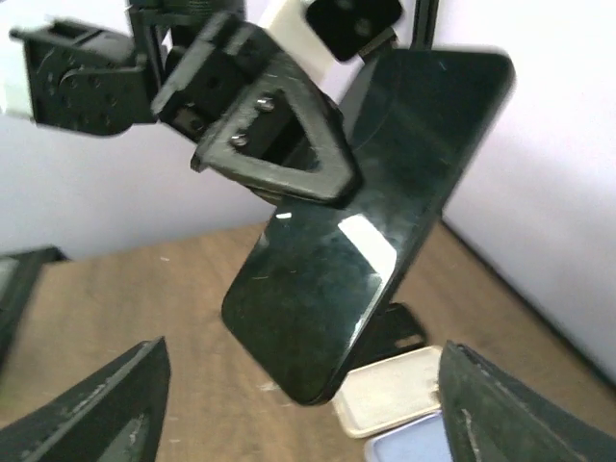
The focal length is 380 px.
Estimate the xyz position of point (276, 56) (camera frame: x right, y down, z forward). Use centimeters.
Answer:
(-1.4, -8.4, 18.0)

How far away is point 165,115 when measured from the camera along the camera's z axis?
0.603 feet

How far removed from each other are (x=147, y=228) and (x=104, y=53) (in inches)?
22.06

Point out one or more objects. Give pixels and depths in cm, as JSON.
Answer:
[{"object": "beige case", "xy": [395, 390], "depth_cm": 43.9}]

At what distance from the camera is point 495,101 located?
127 mm

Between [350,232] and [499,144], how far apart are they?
52.5 cm

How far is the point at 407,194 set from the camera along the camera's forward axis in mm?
136

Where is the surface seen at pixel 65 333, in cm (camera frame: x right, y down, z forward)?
(-34.4, 14.7, 53.3)

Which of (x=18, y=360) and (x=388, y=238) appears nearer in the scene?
(x=388, y=238)

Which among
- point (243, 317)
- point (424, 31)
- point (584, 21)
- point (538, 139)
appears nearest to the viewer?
point (243, 317)

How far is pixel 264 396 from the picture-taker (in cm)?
44.5

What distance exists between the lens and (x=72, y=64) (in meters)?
0.23

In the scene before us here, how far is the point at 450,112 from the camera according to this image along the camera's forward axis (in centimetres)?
13.6

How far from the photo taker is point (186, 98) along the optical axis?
18.3 centimetres

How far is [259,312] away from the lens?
15.6 cm

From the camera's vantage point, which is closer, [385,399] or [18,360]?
[385,399]

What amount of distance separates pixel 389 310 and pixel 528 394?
0.49m

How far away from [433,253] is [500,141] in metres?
0.20
